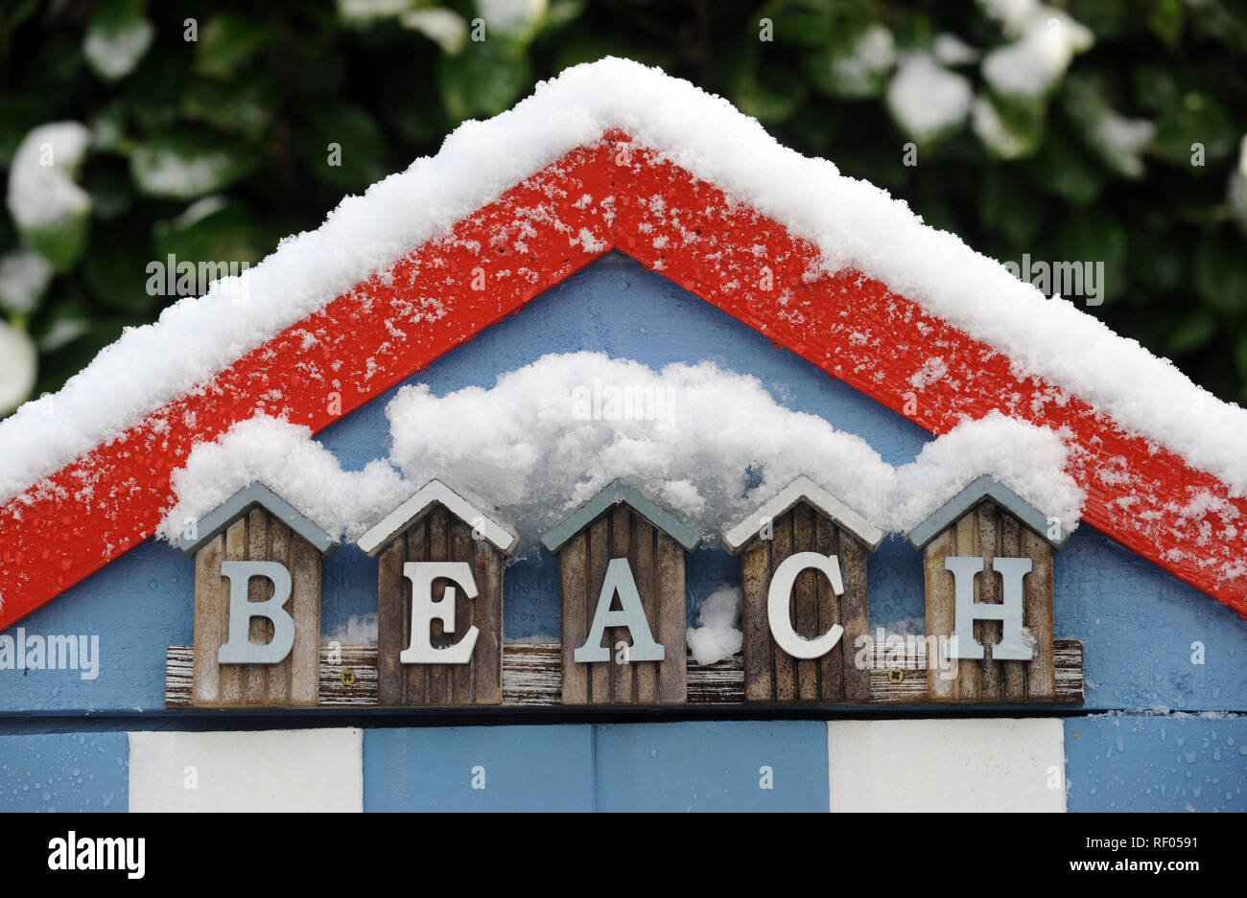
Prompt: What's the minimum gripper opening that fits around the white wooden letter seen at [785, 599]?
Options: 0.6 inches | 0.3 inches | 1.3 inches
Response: 1.3 inches

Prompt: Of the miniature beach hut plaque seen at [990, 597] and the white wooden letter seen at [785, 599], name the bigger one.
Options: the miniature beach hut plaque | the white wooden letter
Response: the miniature beach hut plaque

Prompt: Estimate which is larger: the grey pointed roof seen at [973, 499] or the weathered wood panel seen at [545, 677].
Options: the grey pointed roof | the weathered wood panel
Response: the weathered wood panel

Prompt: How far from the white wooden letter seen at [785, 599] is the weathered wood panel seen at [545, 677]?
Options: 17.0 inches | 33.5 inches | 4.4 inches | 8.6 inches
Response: 4.4 inches

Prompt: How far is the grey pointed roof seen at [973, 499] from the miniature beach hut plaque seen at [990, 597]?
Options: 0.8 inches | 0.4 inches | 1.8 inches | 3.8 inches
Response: 1.8 inches

